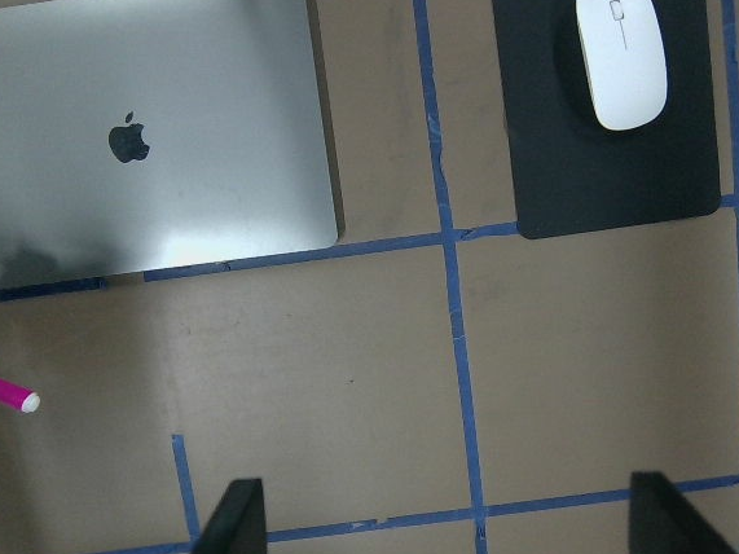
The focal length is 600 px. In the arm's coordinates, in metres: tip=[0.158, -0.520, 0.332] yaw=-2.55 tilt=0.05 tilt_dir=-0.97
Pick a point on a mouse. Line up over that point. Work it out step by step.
Mouse: at (621, 42)
Where the gripper would land: (415, 315)
Error right in the image ≈ 0.158 m
Error up in the image ≈ 0.206 m
Image right, in the arm's axes = (cos(yaw), sin(yaw)) = (cos(-2.55), sin(-2.55)) = (-0.830, -0.558)
Image up, in the arm's axes = (-sin(yaw), cos(yaw)) = (0.558, -0.830)
Move = error right × image right + error up × image up = 0.158 × (-0.830, -0.558) + 0.206 × (0.558, -0.830) = (-0.016, -0.259) m
Goal = tip + move = (0.158, -0.520) + (-0.016, -0.259) = (0.142, -0.779) m
Distance to move = √((-0.016)² + (-0.259)²) = 0.259 m
Already lined up (within 0.02 m)? 0.259 ≥ 0.02, so no
